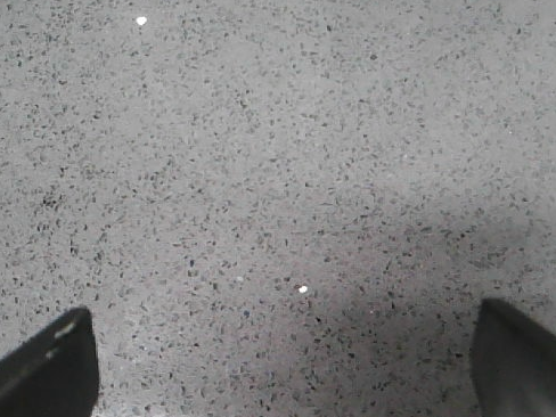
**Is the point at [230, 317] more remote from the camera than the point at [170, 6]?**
no

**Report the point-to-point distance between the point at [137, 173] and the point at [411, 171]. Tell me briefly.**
I'd say 12.9 centimeters.

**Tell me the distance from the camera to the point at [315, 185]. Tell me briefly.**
26.2 centimeters from the camera.

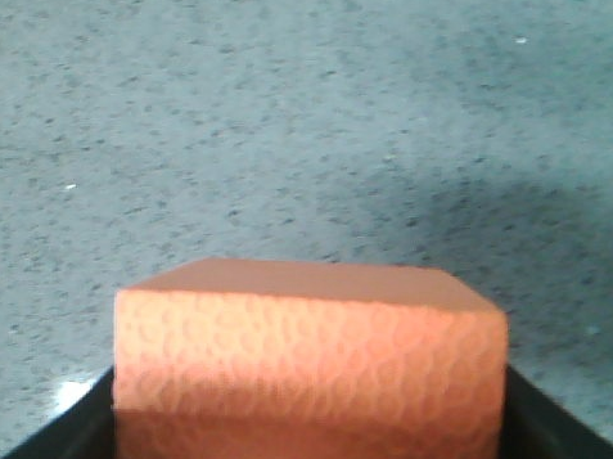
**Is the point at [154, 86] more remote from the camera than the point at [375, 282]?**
yes

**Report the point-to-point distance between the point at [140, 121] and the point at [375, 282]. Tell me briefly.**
I'd say 19.5 centimeters.

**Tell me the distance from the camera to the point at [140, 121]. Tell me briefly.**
28.0 centimeters from the camera.

